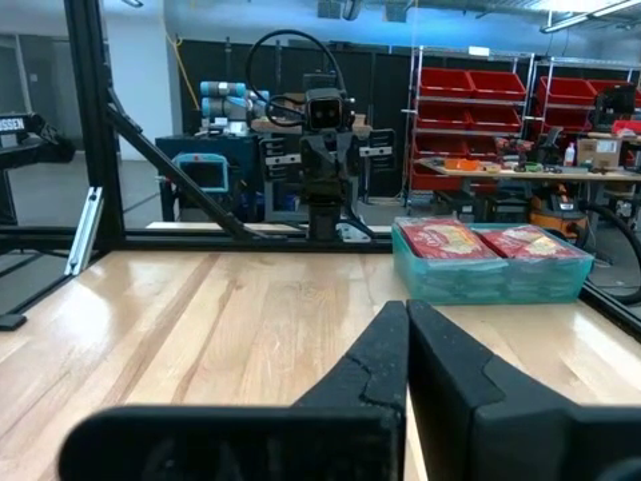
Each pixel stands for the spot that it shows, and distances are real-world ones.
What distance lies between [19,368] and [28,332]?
7.6 cm

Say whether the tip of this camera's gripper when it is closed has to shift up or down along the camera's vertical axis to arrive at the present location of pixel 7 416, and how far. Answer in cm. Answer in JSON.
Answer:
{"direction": "down", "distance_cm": 12.1}

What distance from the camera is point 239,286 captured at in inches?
24.20

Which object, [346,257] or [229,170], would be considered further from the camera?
[229,170]

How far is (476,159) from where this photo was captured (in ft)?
11.244

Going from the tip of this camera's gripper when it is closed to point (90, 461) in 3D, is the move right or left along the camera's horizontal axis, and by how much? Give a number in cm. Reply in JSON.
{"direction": "left", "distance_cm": 4.0}

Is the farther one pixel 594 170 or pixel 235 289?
pixel 594 170

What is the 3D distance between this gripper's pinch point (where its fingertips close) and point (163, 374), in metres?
0.365

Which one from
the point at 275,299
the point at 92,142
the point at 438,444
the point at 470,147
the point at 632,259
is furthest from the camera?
the point at 470,147

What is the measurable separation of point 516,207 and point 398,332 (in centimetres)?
320.2

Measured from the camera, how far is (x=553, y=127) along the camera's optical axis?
3621 millimetres

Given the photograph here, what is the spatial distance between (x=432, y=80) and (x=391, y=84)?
1.356 ft

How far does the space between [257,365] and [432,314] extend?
0.364 meters

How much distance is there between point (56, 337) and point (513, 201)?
10.021 feet

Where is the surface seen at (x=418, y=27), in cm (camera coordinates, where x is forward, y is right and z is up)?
(441.3, 102.7, 222.1)

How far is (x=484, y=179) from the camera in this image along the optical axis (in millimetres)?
3157

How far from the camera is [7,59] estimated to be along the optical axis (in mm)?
4119

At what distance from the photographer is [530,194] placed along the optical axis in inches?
121.18

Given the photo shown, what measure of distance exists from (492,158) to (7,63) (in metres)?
4.359

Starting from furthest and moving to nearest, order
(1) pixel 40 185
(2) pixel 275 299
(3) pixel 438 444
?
(1) pixel 40 185 → (2) pixel 275 299 → (3) pixel 438 444

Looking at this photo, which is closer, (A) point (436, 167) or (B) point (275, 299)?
(B) point (275, 299)

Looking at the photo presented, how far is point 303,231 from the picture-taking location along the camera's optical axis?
815 millimetres

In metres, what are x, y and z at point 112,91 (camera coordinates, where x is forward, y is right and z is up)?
(0.690, -0.316, 0.228)

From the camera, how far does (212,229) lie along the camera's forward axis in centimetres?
81.5

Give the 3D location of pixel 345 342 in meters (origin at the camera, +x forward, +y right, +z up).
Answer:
(0.472, 0.028, -0.112)

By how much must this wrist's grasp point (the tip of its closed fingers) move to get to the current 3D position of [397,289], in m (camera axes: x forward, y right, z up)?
(0.502, 0.090, -0.050)

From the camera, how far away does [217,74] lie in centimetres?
422.3
